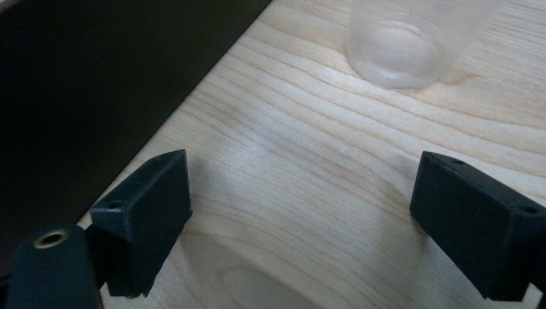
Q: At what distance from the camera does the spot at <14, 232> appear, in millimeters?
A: Looks like 78 millimeters.
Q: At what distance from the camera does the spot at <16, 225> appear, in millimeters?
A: Looks like 77 millimeters.
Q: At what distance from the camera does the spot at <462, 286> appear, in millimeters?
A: Looks like 89 millimeters.
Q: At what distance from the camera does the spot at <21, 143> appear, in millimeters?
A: Looks like 69 millimeters.
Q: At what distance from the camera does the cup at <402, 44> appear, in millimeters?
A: Looks like 110 millimeters.
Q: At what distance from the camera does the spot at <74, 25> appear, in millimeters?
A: Looks like 68 millimeters.
